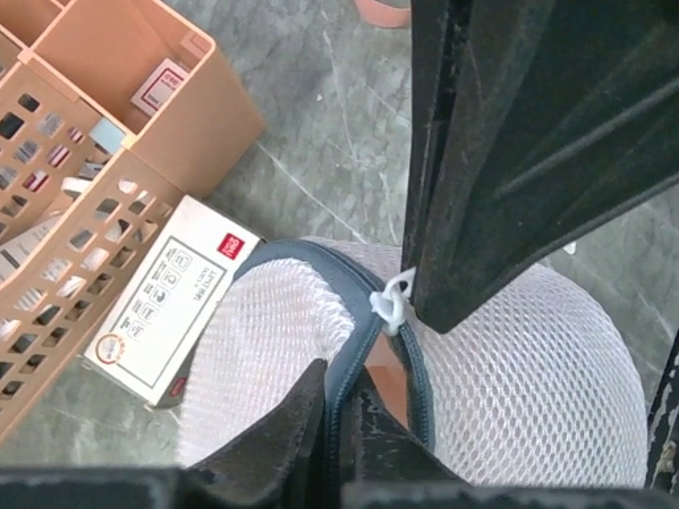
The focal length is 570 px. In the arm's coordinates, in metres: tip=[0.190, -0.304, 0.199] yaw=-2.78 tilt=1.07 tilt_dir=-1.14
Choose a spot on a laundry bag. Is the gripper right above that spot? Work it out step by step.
Laundry bag: at (534, 384)
Going straight down, the gripper lands at: (394, 394)
Gap right in the image ≈ 0.055 m
Gap up in the image ≈ -0.002 m
Image right, in the arm's axes = (cos(yaw), sin(yaw)) = (cos(-2.78), sin(-2.78)) = (-0.935, -0.354)
Image up, in the arm's axes = (-sin(yaw), cos(yaw)) = (0.354, -0.935)
Move = gap right * image right + gap up * image up = 0.055 * (-0.935, -0.354) + (-0.002) * (0.354, -0.935) = (-0.052, -0.018) m
Target = tip + move = (0.190, -0.304) + (-0.052, -0.018) = (0.138, -0.322) m
Distance to move = sqrt((-0.052)^2 + (-0.018)^2) = 0.055 m
Lined up (within 0.02 m)? 0.055 >= 0.02, so no
